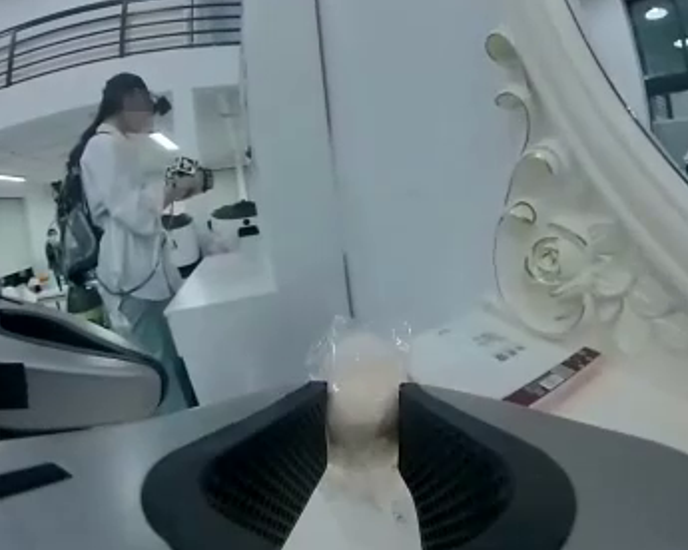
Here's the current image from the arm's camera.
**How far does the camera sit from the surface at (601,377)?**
8.0 inches

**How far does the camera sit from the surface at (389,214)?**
24.8 inches

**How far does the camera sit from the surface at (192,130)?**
108.0 inches

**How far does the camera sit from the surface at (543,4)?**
6.4 inches

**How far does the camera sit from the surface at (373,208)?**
27.7 inches

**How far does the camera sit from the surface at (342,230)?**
39.0 inches

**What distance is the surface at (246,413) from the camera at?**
3.2 inches

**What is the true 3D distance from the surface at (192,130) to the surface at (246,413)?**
134.8 inches

